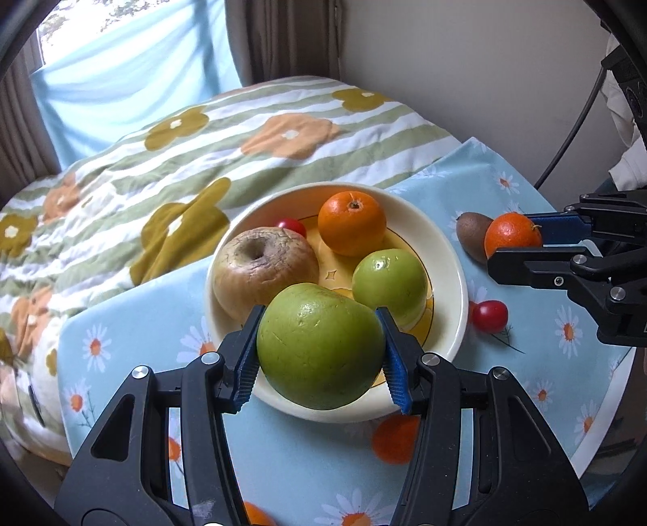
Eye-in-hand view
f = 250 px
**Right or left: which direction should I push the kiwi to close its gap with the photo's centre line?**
left

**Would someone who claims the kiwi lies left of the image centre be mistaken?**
yes

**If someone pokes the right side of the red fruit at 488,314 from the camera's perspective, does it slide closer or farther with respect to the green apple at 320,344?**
closer

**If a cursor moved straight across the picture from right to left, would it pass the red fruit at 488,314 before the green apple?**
yes

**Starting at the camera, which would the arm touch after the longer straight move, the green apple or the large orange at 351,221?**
the large orange

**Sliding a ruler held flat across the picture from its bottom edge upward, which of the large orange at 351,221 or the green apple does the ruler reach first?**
the green apple

